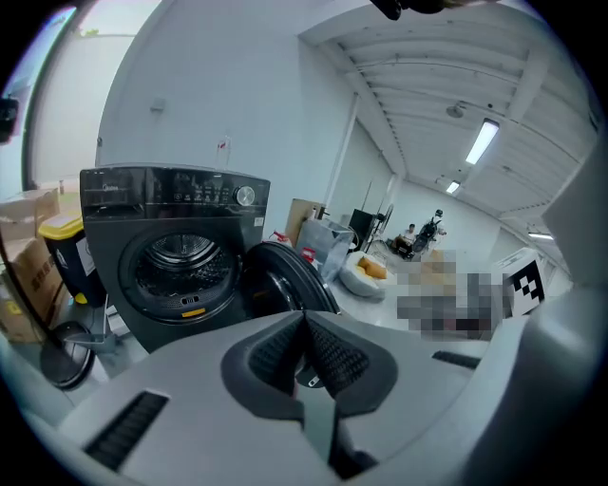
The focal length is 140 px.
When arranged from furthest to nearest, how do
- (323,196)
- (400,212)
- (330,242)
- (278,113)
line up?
1. (400,212)
2. (323,196)
3. (330,242)
4. (278,113)

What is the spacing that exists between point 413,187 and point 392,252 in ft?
8.95

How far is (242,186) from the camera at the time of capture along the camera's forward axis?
1.416 feet

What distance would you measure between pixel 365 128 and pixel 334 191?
1.49 metres

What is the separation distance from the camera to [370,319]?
1.58m

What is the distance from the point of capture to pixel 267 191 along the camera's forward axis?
0.52m

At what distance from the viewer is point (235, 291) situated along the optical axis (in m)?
0.63

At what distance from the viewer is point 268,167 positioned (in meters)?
1.26

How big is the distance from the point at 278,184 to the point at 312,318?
4.885 ft

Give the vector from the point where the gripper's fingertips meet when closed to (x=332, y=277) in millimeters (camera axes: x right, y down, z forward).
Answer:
(415, 511, 1891)

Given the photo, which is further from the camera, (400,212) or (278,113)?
(400,212)

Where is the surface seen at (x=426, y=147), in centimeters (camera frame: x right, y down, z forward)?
(276.6, -205.8, 232.5)

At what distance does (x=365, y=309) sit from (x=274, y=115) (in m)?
2.43

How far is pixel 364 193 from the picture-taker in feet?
10.72

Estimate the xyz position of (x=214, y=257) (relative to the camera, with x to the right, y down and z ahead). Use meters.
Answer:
(-0.392, 0.085, 0.570)

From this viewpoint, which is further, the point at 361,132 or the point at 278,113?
the point at 361,132

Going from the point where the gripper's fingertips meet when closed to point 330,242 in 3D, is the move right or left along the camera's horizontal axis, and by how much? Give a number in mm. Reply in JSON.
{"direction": "right", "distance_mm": 292}

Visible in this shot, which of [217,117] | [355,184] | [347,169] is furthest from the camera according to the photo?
[355,184]

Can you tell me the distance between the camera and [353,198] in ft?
9.79

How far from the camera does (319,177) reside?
180.7cm

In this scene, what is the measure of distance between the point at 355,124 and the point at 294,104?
4.969ft

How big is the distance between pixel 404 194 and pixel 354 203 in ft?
10.76

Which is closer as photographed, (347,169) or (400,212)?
(347,169)

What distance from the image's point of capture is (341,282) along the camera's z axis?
2084 millimetres

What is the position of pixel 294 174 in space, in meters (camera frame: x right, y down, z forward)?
(-0.094, -0.716, 1.516)

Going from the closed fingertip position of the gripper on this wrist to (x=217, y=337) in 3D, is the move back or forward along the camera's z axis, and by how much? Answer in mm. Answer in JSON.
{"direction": "back", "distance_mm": 45}

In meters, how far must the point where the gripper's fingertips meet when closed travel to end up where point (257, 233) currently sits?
0.50
